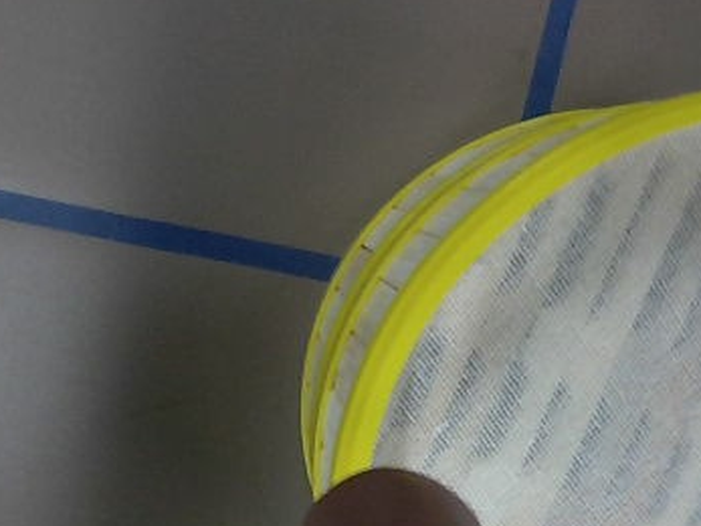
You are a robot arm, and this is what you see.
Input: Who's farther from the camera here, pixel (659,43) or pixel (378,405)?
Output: pixel (659,43)
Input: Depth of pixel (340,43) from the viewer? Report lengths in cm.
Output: 34.2cm
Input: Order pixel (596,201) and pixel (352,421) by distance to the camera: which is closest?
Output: pixel (352,421)
